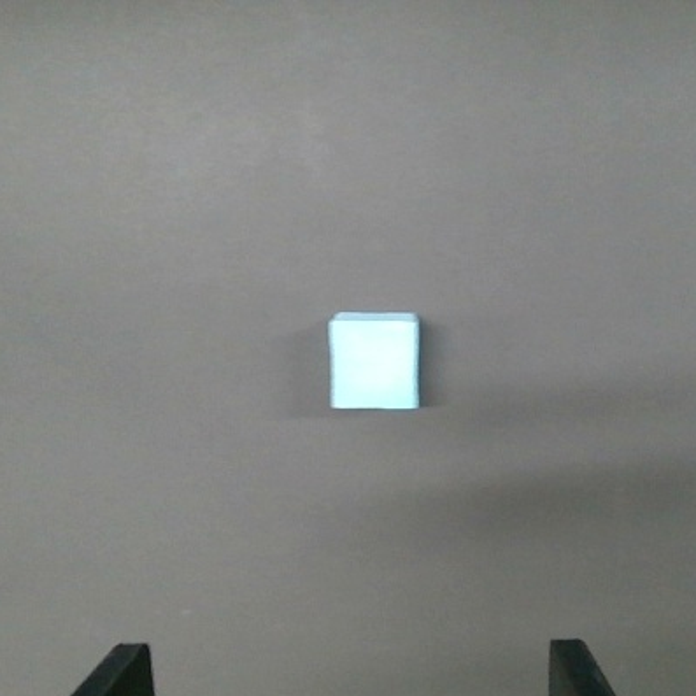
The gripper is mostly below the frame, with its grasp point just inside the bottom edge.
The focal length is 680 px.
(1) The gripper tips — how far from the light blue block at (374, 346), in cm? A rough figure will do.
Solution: 32 centimetres.
